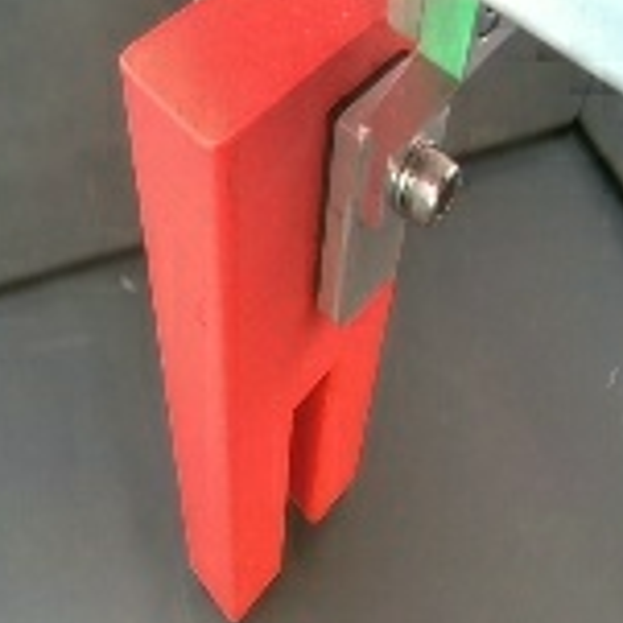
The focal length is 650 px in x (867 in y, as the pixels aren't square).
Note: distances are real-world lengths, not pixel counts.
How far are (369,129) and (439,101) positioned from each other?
16mm

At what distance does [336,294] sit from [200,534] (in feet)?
0.265

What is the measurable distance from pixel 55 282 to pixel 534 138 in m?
0.256

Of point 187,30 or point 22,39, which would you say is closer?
point 187,30

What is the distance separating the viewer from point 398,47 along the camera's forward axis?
0.440 feet

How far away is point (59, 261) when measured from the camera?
28.9 centimetres

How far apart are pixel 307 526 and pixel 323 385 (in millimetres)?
73

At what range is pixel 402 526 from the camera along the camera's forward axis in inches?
9.79

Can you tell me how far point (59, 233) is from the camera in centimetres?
28.7

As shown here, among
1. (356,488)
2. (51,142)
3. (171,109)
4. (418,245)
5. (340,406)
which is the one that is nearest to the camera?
(171,109)

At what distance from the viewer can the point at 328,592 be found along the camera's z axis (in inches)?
9.19

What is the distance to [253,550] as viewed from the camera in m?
0.194

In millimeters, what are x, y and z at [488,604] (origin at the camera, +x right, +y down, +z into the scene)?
(65, 80, 237)

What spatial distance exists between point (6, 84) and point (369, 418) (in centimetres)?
18.8

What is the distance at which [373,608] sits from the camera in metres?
0.232

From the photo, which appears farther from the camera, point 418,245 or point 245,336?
point 418,245

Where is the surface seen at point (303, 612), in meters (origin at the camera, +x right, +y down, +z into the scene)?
(-0.003, 0.082, 0.229)

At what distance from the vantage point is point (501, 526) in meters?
0.252

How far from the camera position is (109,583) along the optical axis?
0.227m

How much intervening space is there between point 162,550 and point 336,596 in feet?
0.215

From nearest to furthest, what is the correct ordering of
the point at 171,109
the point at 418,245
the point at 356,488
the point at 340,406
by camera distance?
the point at 171,109, the point at 340,406, the point at 356,488, the point at 418,245

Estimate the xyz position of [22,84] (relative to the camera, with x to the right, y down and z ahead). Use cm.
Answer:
(-12.5, -7.4, 27.3)
